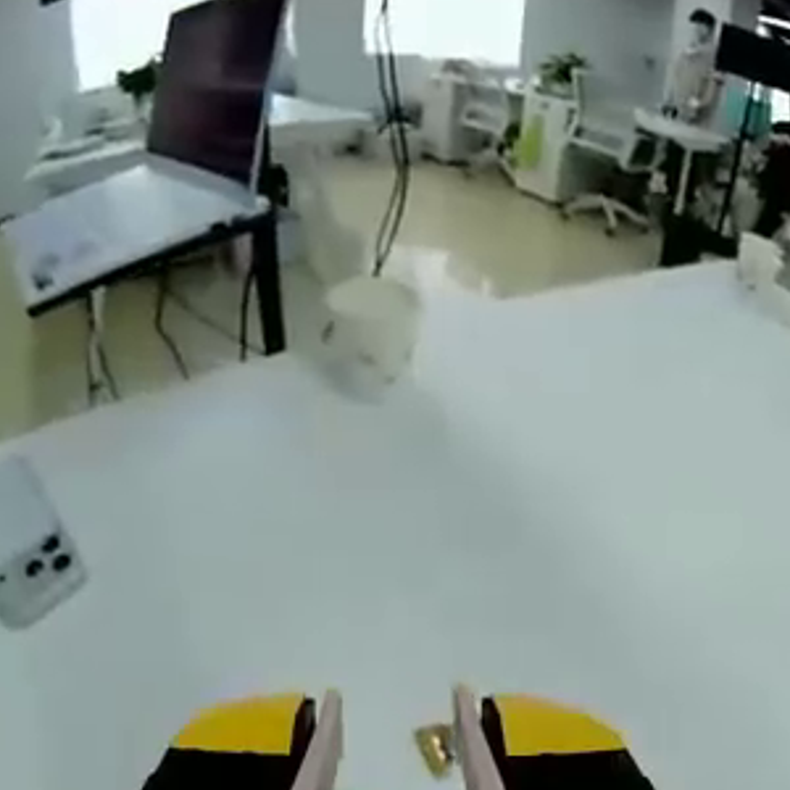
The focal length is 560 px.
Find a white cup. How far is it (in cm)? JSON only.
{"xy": [369, 338], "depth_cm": 42.4}
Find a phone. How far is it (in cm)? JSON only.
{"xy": [30, 570], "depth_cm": 29.5}
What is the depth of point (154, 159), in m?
0.668
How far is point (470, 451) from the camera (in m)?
0.420
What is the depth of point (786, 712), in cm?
25.0
